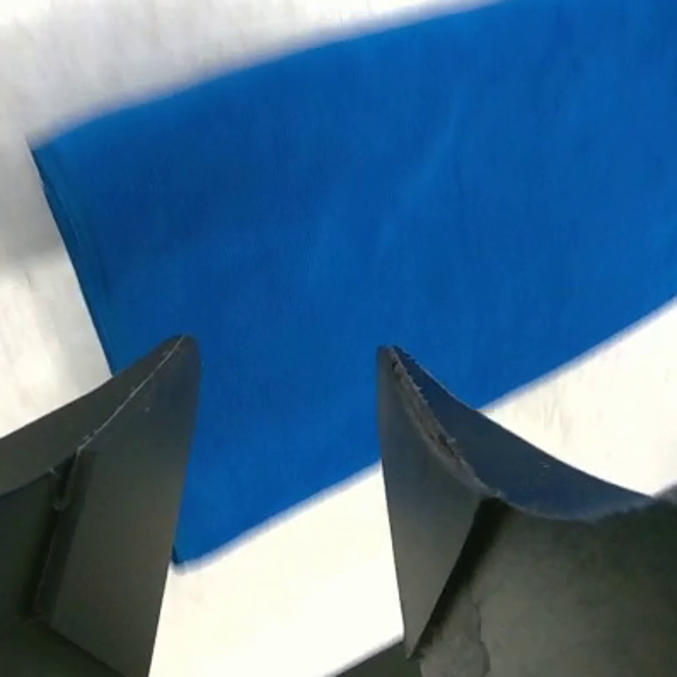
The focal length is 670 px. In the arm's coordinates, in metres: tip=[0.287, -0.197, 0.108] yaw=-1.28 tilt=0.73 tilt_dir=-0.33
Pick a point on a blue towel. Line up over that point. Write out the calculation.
Blue towel: at (468, 188)
Going straight down, the gripper lands at: (175, 260)
Error right in the image: about 0.119 m
Error up in the image: about 0.015 m
Image right, in the arm's axes = (cos(yaw), sin(yaw)) = (cos(-1.28), sin(-1.28)) = (0.287, -0.958)
Image up, in the arm's axes = (-sin(yaw), cos(yaw)) = (0.958, 0.287)
Move = error right * image right + error up * image up = 0.119 * (0.287, -0.958) + 0.015 * (0.958, 0.287) = (0.049, -0.110) m
Target = tip + move = (0.287, -0.197) + (0.049, -0.110) = (0.336, -0.307) m
Length of the move = sqrt(0.049^2 + (-0.110)^2) = 0.120 m
Lined up before the move (within 0.02 m)? 0.120 >= 0.02, so no
